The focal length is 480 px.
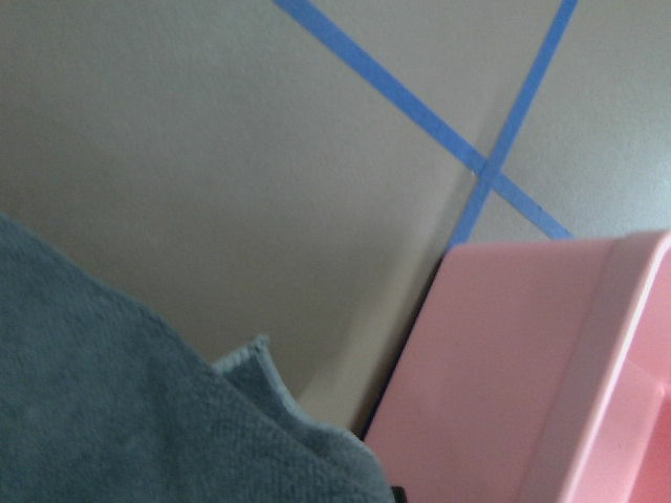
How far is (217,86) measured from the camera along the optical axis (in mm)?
185

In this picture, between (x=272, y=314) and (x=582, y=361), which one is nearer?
(x=582, y=361)

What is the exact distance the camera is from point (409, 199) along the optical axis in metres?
0.23

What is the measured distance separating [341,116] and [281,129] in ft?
0.09

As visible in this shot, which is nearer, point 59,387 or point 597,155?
point 59,387

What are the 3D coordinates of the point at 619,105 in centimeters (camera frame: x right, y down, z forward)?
(17.0, -8.7, 29.1)

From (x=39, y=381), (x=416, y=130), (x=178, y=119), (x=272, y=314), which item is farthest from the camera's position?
(x=416, y=130)

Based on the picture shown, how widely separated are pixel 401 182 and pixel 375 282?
48 millimetres

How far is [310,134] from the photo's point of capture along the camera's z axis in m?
0.20

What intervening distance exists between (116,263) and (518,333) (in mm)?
149

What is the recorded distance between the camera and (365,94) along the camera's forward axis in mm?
213

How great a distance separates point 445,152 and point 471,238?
0.04 meters

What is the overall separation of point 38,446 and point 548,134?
0.27 m

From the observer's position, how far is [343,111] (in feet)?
0.69

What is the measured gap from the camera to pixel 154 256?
0.584 ft

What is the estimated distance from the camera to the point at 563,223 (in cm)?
27.5

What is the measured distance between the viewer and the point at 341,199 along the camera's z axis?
0.21 metres

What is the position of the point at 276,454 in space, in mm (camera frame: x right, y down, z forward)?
(-18, 61, 145)

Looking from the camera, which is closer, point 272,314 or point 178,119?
point 178,119

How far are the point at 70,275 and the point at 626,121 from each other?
0.31 m

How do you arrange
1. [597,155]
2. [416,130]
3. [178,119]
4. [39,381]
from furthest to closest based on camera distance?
[597,155], [416,130], [178,119], [39,381]

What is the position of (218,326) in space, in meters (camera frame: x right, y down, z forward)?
(-0.046, 0.030, 0.190)

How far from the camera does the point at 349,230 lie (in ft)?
0.70
